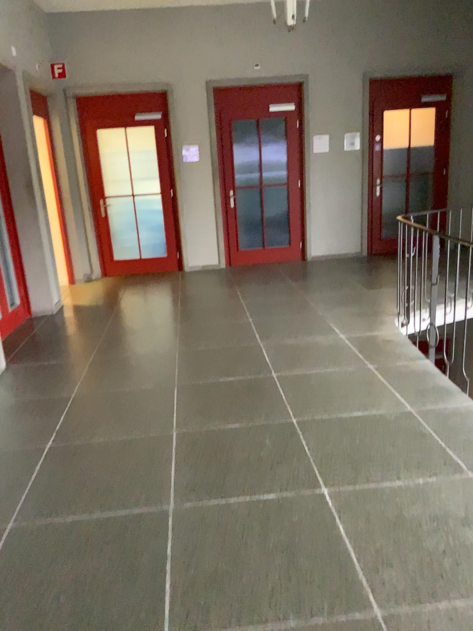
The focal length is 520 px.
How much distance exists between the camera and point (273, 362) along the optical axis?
388 cm

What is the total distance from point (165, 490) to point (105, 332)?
262 cm

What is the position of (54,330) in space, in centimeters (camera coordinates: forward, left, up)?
(497, 172, -21)

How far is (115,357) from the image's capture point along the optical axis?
4.17 metres

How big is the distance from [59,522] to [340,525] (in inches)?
46.4

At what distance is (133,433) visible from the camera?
116 inches

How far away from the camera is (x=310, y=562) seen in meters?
1.93

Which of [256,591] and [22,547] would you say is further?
[22,547]

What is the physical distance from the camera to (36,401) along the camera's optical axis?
11.3ft

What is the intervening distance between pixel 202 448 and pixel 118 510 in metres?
0.60

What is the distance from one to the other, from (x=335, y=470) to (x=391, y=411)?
730 millimetres

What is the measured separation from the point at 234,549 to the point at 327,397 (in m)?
1.45

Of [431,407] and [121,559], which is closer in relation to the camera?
[121,559]

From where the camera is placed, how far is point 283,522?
2.15m

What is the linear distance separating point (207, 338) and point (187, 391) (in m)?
1.08

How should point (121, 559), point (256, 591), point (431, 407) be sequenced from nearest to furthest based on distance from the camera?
point (256, 591) → point (121, 559) → point (431, 407)

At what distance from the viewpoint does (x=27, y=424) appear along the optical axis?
315 centimetres

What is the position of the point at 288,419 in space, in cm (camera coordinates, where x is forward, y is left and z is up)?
(303, -31, -64)

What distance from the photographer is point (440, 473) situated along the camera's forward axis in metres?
2.44

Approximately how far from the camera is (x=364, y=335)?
4359 millimetres

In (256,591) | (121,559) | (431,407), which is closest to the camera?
(256,591)

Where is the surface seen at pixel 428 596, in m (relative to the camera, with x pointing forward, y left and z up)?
(1.76, -0.65, -0.97)

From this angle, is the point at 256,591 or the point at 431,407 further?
the point at 431,407
